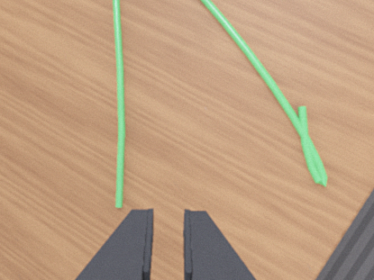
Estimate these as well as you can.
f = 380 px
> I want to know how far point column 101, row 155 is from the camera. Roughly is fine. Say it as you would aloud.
thirty-two centimetres
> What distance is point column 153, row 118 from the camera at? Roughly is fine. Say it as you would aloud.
thirty-one centimetres
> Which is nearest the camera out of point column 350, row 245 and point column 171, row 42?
point column 171, row 42
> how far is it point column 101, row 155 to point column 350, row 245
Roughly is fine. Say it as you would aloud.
seventy-nine centimetres
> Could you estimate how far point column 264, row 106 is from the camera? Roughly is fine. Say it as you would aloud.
twenty-nine centimetres
